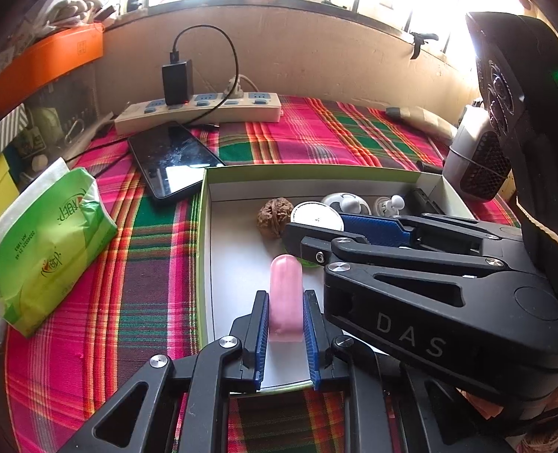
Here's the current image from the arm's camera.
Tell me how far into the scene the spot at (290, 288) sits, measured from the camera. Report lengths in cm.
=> 11 centimetres, roughly.
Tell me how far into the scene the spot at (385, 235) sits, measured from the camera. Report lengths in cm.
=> 12 centimetres, roughly.
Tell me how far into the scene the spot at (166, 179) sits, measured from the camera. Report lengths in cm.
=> 19 centimetres, roughly.
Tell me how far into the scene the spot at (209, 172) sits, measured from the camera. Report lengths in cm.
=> 16 centimetres, roughly.
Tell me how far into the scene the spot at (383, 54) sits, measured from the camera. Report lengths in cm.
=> 37 centimetres, roughly.
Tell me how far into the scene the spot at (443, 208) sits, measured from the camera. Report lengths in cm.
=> 20 centimetres, roughly.
